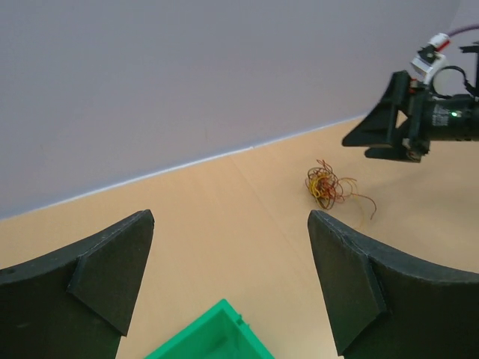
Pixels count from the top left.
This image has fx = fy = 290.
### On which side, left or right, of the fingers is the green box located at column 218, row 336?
left

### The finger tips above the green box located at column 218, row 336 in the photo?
yes

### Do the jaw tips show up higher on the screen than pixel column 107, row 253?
yes

